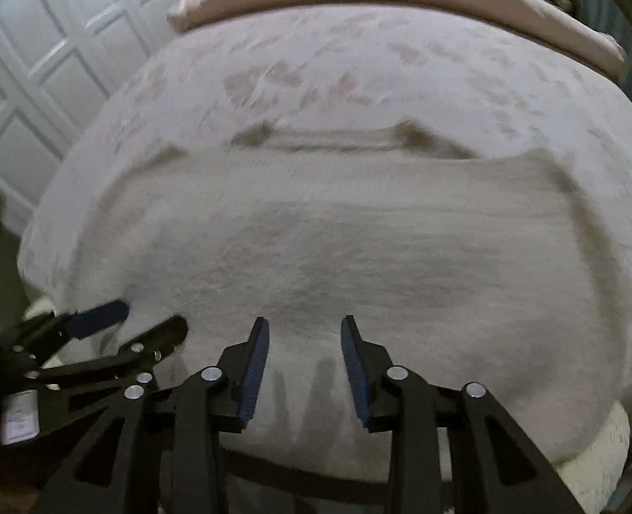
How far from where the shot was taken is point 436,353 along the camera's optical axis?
147mm

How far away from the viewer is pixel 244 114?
27.2cm

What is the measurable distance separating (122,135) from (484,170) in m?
0.492

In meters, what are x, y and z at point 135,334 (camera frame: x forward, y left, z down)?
(0.180, 0.152, 0.066)

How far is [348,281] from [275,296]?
0.051 metres

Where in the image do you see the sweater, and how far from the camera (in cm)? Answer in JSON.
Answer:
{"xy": [327, 241], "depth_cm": 18.7}

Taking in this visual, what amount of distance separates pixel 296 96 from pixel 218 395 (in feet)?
1.009

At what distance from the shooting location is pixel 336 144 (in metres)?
0.227

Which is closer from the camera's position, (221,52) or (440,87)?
(440,87)

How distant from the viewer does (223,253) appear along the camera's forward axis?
0.194m

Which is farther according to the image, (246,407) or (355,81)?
(355,81)

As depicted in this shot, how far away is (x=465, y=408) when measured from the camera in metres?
0.063

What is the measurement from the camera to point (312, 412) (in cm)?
14.5

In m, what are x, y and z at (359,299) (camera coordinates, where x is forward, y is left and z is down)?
(0.169, -0.028, 0.028)

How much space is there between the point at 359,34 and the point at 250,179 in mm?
379

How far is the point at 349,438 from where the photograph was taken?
0.135 m

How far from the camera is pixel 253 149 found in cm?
24.1
